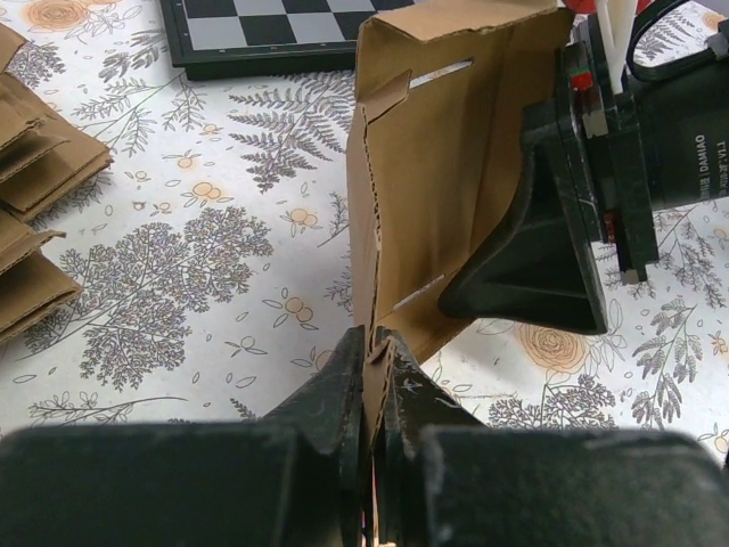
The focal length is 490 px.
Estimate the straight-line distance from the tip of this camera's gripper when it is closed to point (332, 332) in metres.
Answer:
0.11

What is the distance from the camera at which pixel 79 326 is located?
24.4 centimetres

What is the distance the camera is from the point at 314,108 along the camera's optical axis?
349 millimetres

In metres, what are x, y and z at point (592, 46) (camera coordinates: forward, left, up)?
(0.168, -0.080, 0.080)

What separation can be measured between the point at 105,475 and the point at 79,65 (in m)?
0.39

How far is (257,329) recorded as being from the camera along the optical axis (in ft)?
0.84

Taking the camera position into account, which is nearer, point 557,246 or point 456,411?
point 456,411

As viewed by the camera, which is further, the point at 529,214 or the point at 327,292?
the point at 327,292

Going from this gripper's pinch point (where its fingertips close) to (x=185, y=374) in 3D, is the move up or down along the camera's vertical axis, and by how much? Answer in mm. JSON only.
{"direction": "down", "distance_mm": 28}

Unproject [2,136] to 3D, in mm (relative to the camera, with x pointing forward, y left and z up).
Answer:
(266, 192, 73)

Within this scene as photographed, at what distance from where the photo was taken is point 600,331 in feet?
0.67

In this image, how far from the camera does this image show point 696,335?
29.0cm

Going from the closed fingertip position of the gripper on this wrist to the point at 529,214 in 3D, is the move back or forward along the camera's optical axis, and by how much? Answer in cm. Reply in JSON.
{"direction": "forward", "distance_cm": 3.5}

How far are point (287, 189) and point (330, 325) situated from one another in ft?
0.31

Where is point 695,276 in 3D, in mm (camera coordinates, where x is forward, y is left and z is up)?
(315, -221, -2)

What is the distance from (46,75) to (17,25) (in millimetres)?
59

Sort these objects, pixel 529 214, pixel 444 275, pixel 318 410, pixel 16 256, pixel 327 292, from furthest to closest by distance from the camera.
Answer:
pixel 327 292 > pixel 444 275 > pixel 16 256 > pixel 529 214 > pixel 318 410

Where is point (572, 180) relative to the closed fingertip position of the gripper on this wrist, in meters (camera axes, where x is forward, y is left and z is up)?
(0.012, -0.066, 0.051)

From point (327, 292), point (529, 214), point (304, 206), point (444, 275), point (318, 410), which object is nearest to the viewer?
point (318, 410)

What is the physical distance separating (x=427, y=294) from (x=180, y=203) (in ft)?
0.51

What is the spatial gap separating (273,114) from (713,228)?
0.32 meters

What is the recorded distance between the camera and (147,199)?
0.29 m

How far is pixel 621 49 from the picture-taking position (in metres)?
0.16

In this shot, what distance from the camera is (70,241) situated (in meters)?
0.27

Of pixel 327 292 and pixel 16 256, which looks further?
pixel 327 292

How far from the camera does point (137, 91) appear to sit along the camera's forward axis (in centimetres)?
33.4

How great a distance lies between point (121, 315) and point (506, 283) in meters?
0.19
